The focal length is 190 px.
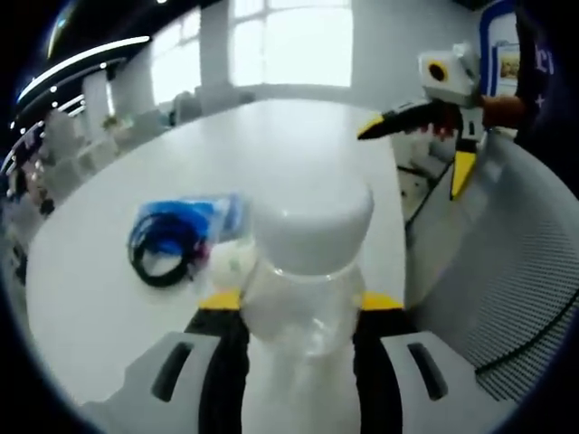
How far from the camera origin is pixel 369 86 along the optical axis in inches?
71.04

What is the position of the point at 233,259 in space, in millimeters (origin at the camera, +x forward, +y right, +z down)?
(173, -60, 44)

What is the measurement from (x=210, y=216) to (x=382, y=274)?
0.783 feet

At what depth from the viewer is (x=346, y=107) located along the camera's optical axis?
137.0 cm

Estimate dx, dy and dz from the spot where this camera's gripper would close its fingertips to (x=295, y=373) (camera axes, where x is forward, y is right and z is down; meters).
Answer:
(0.008, 0.001, 0.100)

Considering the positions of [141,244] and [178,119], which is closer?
[141,244]

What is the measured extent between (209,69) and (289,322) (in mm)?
3470

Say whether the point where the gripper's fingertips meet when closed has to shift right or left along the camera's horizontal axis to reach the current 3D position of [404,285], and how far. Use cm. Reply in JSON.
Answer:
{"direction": "right", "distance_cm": 14.1}

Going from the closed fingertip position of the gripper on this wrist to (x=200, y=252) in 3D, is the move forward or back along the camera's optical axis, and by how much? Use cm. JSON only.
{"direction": "forward", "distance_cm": 9.3}

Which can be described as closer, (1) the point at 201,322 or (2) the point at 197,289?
(1) the point at 201,322

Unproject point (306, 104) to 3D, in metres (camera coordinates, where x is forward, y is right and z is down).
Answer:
(1.371, 0.073, -0.870)

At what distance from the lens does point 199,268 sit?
0.728 feet

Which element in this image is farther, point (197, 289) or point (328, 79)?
point (328, 79)

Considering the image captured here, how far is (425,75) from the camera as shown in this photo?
0.149 meters

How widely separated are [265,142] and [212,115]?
898mm

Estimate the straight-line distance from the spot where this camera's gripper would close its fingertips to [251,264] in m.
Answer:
0.061

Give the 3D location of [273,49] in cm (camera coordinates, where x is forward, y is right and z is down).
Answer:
(184.5, -31.2, -216.5)

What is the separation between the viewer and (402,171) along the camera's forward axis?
6.898 feet

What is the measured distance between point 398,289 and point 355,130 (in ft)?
2.334

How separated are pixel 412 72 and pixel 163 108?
4536 mm

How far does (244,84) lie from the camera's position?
2.272 meters

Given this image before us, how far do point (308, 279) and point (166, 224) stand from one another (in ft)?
0.834

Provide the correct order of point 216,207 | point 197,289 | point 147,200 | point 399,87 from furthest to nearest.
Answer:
1. point 399,87
2. point 147,200
3. point 216,207
4. point 197,289

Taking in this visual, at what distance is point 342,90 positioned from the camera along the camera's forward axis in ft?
6.410

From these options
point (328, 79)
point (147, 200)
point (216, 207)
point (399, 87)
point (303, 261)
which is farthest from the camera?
point (328, 79)

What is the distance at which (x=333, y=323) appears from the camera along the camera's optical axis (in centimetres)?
7.3

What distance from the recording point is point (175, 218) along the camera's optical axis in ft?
0.777
